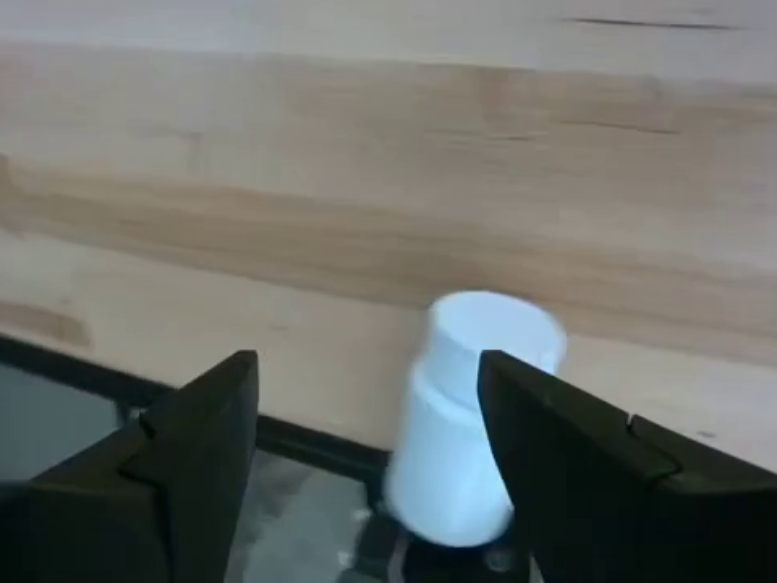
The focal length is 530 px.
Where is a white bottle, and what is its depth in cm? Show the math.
Position in the image: (447, 496)
Endpoints: (432, 542), (507, 297)
Apparent span = √((507 - 432)² + (542 - 297)²) = 256 px
True span ≈ 8.1 cm
Depth = focal length · true span / apparent span = 530 · 8.1 / 256 = 16.8 cm
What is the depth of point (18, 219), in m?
0.23
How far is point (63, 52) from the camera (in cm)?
18.6
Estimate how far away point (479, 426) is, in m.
0.15
